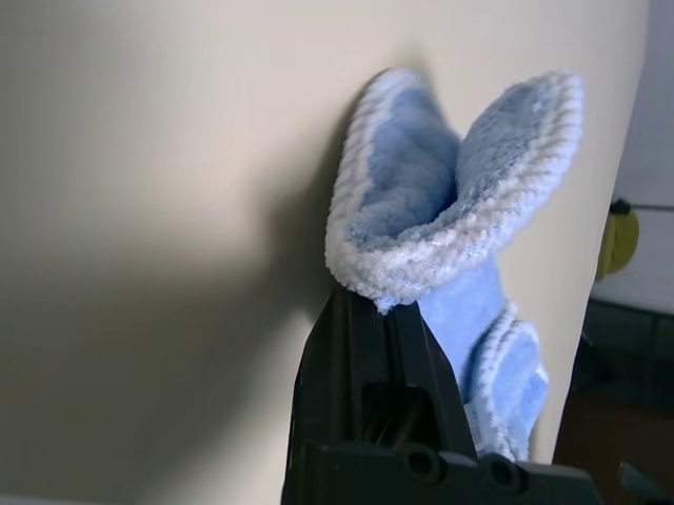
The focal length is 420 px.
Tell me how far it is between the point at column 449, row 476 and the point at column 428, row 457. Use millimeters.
4 mm
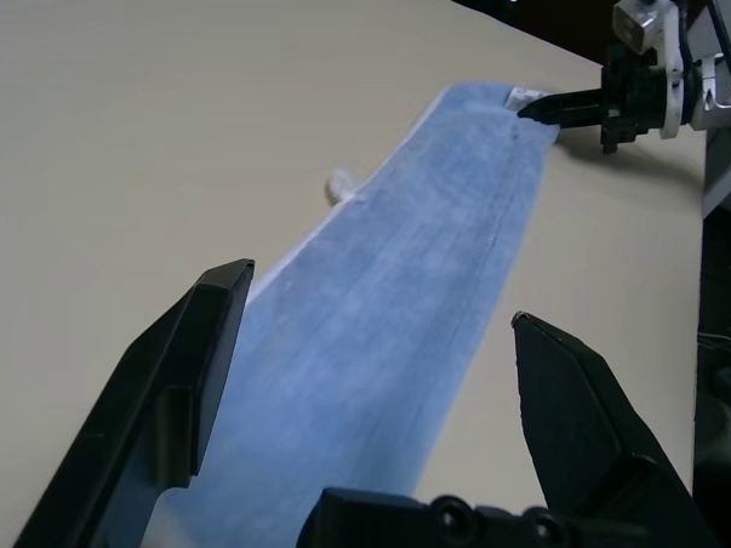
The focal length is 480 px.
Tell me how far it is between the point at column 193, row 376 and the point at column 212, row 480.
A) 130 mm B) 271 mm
A
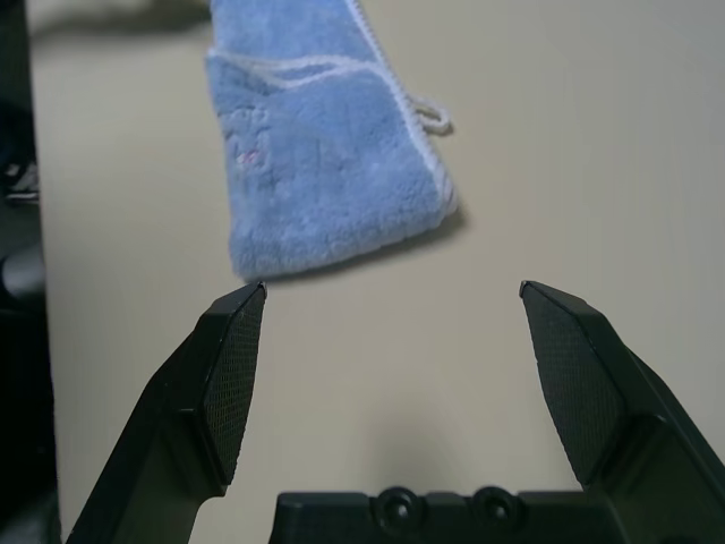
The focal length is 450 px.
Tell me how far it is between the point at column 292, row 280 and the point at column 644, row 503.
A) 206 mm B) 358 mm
A
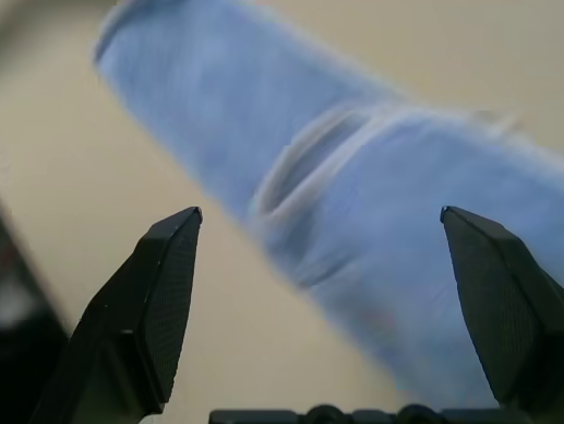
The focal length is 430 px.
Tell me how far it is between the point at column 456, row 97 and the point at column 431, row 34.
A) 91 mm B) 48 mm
B
